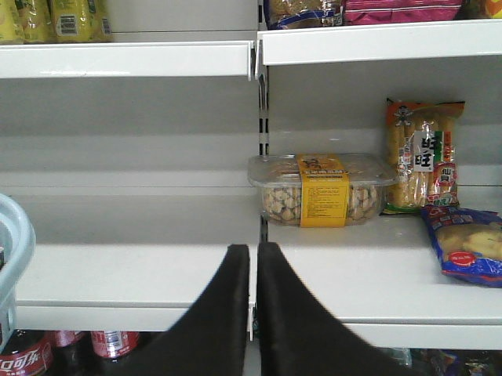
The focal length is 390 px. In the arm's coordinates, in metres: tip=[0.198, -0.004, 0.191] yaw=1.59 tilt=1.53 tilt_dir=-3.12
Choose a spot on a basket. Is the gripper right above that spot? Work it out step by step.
Basket: at (16, 229)
Spot straight below the gripper: below the image
Offset right in the image ~ -0.182 m
Offset up in the image ~ 0.168 m
Image right, in the arm's axes = (cos(yaw), sin(yaw)) = (cos(1.59), sin(1.59)) = (-0.019, 1.000)
Image up, in the arm's axes = (-sin(yaw), cos(yaw)) = (-1.000, -0.019)
Move = offset right * image right + offset up * image up = -0.182 * (-0.019, 1.000) + 0.168 * (-1.000, -0.019) = (-0.165, -0.185) m
New position = tip + move = (0.198, -0.004) + (-0.165, -0.185) = (0.033, -0.189) m
Length of the move = sqrt((-0.165)**2 + (-0.185)**2) = 0.248 m
Lined up (within 0.02 m)? 0.248 >= 0.02, so no
